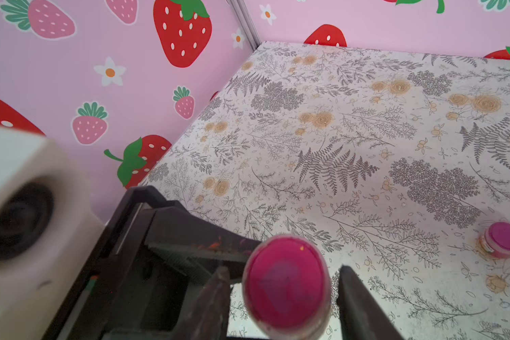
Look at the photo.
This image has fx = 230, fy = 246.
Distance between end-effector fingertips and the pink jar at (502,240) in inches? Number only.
12.5
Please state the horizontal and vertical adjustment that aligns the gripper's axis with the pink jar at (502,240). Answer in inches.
right 10.2, then down 4.7
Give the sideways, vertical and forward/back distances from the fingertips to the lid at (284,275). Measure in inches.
right 0.0, then up 0.6, then back 0.3
